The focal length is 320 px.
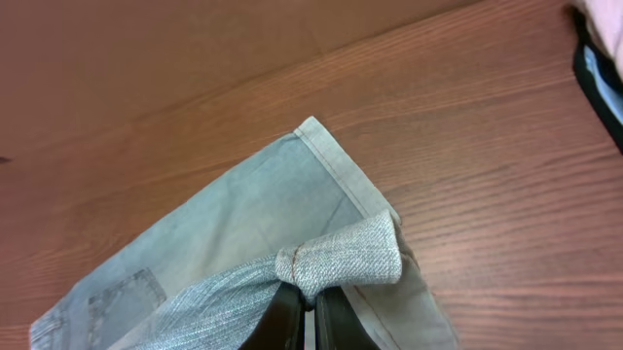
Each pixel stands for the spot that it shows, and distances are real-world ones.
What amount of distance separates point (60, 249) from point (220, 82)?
0.416m

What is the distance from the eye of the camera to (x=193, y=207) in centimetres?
48.4

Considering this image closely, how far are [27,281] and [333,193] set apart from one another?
579 millimetres

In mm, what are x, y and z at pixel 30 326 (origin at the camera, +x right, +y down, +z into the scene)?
(-451, 248, 508)

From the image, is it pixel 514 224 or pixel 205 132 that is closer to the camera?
pixel 514 224

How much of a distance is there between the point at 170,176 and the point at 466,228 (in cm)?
45.0

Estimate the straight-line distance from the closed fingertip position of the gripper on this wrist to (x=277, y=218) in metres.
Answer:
0.329

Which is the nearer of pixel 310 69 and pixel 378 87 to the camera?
pixel 378 87

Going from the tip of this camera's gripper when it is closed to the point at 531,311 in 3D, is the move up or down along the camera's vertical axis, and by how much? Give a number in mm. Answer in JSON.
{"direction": "down", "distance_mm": 89}

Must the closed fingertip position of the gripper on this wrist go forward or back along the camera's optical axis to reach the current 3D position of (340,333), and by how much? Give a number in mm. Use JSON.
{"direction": "back", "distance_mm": 36}

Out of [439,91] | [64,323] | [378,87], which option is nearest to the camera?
[439,91]

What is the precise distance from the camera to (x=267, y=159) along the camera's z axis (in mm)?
468

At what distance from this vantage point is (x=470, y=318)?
0.971ft

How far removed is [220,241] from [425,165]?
11.38 inches

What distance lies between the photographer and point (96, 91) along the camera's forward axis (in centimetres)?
55.5

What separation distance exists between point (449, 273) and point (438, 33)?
330 millimetres

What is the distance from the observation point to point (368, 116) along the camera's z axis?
1.419 feet

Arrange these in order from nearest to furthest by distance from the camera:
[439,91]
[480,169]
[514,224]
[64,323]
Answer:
[514,224], [480,169], [439,91], [64,323]

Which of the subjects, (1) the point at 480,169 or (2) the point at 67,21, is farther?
(2) the point at 67,21

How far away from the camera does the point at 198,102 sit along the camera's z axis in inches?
23.12

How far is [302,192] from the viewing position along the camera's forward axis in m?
0.422

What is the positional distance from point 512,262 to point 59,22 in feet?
2.037

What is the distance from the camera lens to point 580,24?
369 mm

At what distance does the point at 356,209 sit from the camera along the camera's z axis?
38.4cm

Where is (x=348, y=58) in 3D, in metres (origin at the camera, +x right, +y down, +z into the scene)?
(0.061, -0.179, 0.491)

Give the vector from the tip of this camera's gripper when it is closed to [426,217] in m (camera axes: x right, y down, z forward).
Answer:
(0.131, 0.013, 0.254)

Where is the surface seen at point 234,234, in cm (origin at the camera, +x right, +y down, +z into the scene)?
(-10.2, 8.4, 43.5)
